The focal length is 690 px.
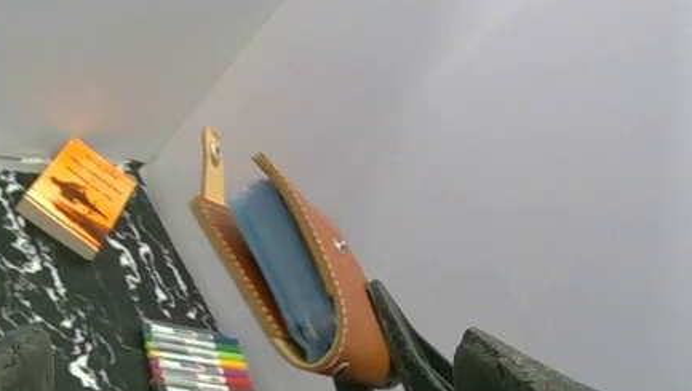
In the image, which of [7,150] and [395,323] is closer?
[395,323]

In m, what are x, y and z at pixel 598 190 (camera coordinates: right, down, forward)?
(0.238, -0.002, 0.695)

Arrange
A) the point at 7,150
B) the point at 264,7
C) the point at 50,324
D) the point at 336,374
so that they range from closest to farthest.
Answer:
the point at 336,374 < the point at 50,324 < the point at 7,150 < the point at 264,7

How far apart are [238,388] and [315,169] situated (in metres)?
0.287

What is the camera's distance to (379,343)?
25.6cm

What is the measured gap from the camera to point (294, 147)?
0.897 m

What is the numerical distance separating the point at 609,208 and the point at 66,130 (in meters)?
0.650

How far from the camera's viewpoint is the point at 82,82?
835mm

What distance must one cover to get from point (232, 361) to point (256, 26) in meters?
0.447

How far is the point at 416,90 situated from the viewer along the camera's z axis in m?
0.812

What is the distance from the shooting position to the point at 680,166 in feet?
2.165

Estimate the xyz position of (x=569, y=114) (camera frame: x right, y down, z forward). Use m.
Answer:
(0.216, -0.078, 0.717)

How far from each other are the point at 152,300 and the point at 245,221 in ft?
2.168

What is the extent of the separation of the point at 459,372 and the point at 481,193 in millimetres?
624

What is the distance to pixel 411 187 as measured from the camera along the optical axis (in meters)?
0.803

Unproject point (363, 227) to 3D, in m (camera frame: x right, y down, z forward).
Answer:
(0.019, 0.039, 0.831)

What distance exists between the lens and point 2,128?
2.643 ft

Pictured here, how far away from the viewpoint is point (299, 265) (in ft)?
0.704

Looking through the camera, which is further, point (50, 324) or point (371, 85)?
point (371, 85)

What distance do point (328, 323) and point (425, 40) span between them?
647mm

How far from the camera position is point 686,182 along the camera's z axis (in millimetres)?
655

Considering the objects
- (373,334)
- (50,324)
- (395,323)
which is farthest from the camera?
(50,324)

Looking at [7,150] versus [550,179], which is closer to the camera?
[550,179]
